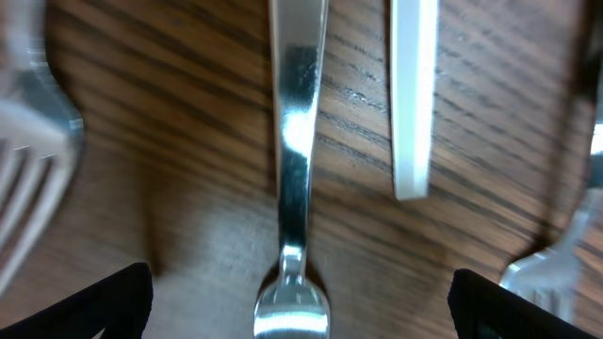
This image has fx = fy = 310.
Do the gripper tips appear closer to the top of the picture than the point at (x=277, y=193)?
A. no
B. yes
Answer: A
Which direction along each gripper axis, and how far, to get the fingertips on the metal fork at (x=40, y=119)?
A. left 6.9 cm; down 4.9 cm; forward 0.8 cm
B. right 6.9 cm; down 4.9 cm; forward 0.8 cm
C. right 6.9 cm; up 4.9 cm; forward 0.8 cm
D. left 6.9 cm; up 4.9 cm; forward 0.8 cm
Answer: D
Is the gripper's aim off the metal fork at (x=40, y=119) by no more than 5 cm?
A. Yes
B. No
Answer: B
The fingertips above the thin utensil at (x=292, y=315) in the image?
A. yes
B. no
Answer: A
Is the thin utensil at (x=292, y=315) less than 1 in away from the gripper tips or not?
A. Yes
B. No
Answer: A
